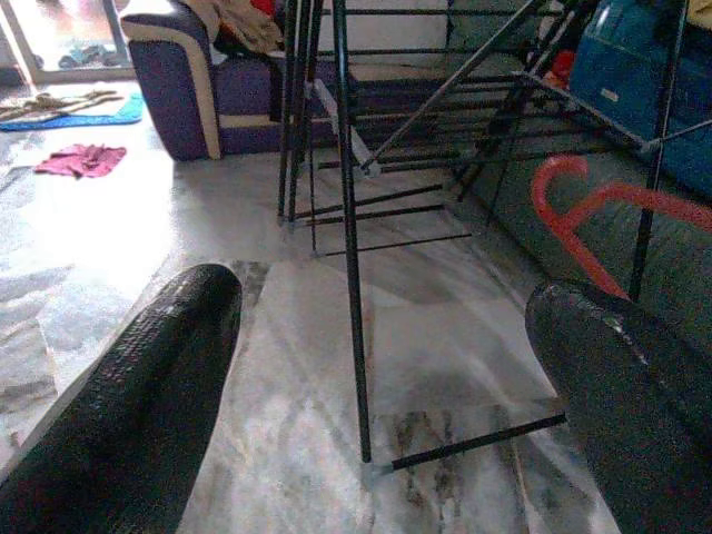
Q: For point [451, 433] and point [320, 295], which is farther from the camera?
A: point [320, 295]
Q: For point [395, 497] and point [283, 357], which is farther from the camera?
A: point [283, 357]
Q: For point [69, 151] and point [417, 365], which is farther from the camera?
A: point [69, 151]
